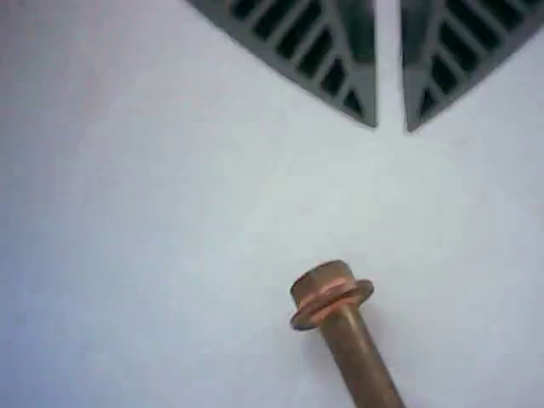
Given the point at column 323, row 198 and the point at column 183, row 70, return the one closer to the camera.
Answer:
point at column 183, row 70
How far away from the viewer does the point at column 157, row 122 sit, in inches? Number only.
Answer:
8.0
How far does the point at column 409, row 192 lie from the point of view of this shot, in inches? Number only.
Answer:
8.7
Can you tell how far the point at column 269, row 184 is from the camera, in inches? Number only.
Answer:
8.6
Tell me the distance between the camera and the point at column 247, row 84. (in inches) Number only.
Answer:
7.7
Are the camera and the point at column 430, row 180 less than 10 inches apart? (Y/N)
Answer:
Y
